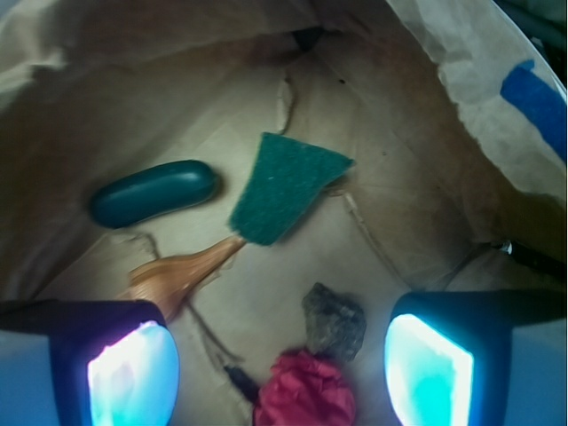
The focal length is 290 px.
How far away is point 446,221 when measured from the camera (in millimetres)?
160

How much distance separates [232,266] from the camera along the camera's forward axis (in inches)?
6.49

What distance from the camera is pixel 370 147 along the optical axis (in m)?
0.16

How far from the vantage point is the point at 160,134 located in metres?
0.16

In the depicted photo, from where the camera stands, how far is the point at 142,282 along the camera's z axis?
14.2 cm

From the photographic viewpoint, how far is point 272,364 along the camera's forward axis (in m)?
0.16

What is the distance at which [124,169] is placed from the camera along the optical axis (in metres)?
0.16

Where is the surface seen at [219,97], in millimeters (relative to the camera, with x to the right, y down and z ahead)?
(-29, -69, 166)

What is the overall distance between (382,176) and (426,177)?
0.081ft

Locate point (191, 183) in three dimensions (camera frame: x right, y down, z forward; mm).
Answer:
(-40, -17, 148)

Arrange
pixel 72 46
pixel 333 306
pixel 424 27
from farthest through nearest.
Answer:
1. pixel 333 306
2. pixel 72 46
3. pixel 424 27

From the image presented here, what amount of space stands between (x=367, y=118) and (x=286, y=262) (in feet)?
0.31

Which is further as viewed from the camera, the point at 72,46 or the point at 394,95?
the point at 394,95

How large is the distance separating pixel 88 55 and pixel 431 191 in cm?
18.0

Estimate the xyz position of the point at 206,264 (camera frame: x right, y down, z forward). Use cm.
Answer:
(-3.4, 2.5, 15.6)

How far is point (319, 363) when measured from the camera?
14.3 cm

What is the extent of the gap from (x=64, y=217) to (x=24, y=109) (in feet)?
0.24

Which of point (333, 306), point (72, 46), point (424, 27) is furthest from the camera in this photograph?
point (333, 306)

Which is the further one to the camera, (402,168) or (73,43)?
(402,168)

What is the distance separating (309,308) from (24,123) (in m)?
0.15

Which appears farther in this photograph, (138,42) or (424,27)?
(138,42)

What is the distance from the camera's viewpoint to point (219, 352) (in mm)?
161

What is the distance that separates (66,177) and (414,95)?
190 millimetres
